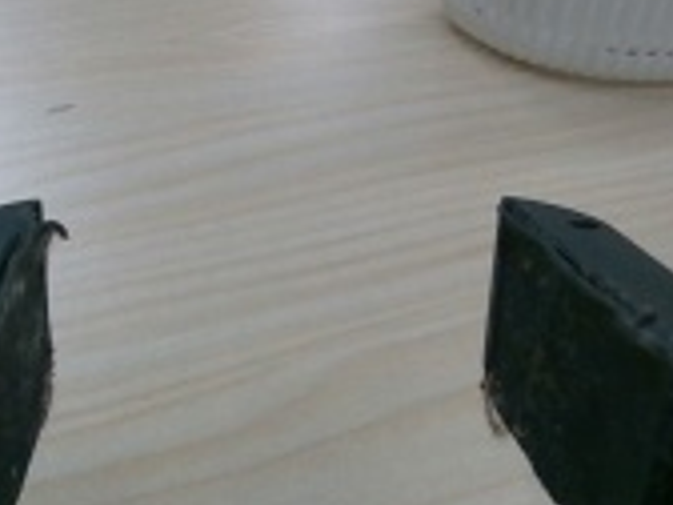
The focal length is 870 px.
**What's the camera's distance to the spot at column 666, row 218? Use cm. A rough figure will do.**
26

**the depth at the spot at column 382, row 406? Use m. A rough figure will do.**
0.19

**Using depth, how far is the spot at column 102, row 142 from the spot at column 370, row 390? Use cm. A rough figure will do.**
12

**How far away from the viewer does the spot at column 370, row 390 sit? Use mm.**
190

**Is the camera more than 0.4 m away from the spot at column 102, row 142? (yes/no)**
no

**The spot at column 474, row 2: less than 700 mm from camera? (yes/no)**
yes

